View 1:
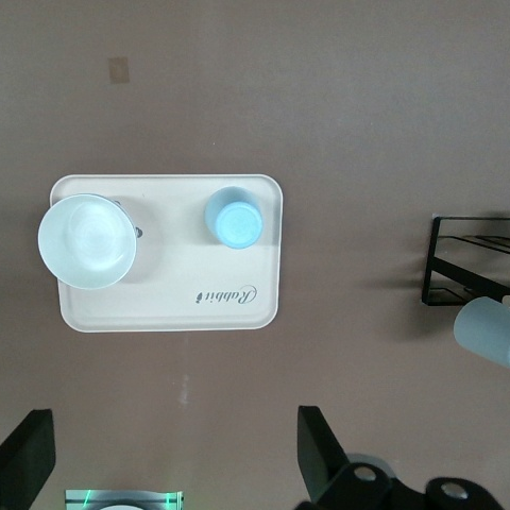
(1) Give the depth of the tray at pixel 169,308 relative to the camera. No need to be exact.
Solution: 59 cm.
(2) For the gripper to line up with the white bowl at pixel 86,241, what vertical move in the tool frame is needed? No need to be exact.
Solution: 5 cm up.
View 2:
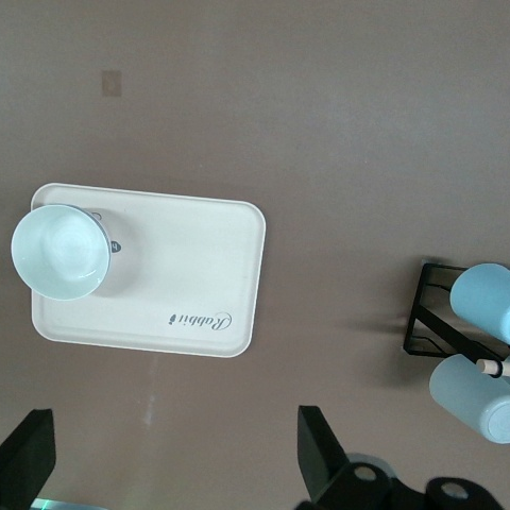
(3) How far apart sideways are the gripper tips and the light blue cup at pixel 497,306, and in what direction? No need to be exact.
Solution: 31 cm right.
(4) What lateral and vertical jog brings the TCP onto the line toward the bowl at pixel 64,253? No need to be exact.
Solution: 17 cm left and 4 cm up.
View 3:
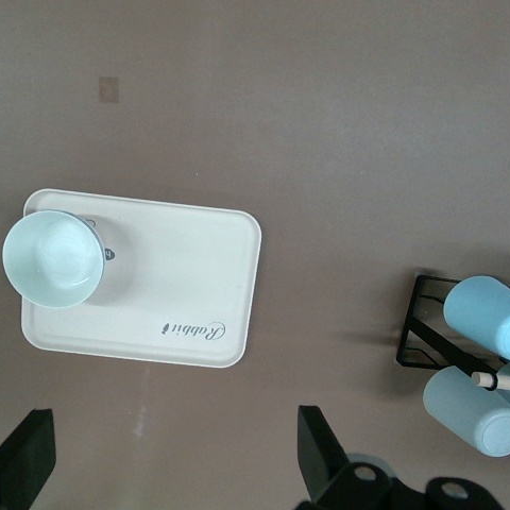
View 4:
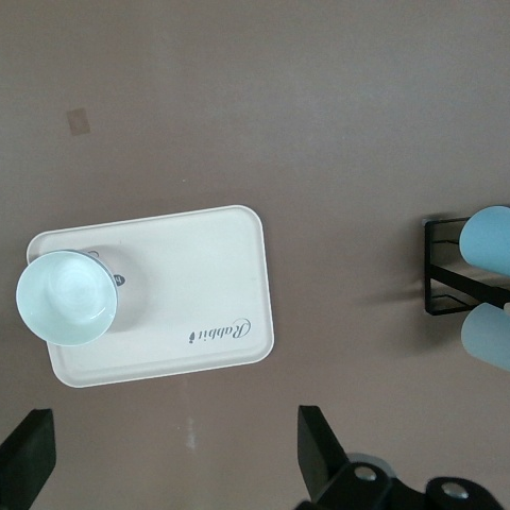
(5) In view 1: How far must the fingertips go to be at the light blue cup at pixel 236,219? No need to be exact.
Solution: 33 cm.
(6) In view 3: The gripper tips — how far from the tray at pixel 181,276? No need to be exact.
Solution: 39 cm.
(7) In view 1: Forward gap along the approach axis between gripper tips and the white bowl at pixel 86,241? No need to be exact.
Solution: 38 cm.
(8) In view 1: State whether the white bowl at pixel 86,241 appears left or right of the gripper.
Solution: Left.
